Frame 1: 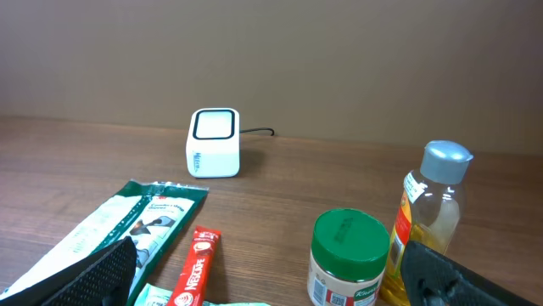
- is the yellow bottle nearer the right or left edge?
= right
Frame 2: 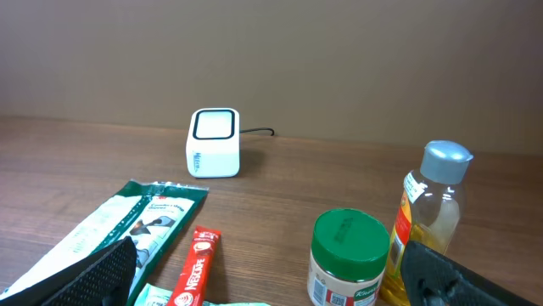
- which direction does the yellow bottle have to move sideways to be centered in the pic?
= left
